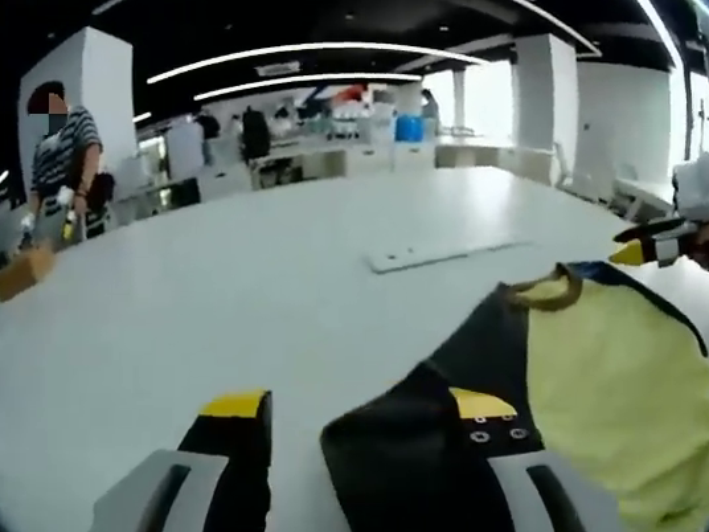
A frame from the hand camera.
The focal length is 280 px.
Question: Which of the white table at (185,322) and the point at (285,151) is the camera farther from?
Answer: point at (285,151)

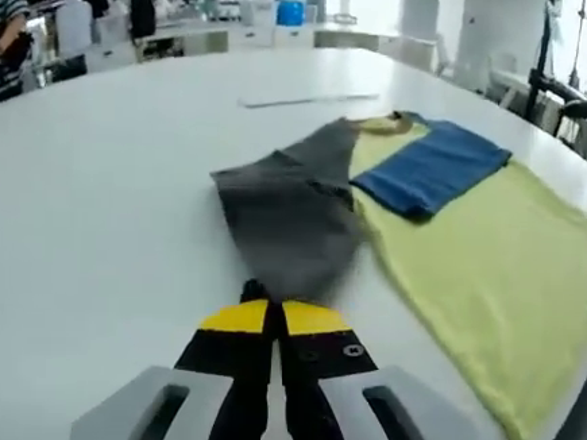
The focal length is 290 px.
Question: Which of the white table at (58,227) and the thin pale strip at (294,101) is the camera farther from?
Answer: thin pale strip

